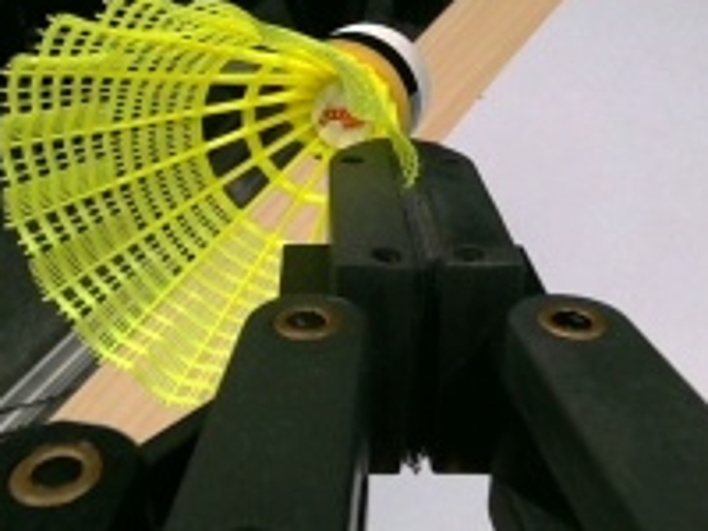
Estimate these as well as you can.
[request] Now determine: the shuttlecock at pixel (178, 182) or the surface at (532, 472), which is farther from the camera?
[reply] The shuttlecock at pixel (178, 182) is the more distant one.
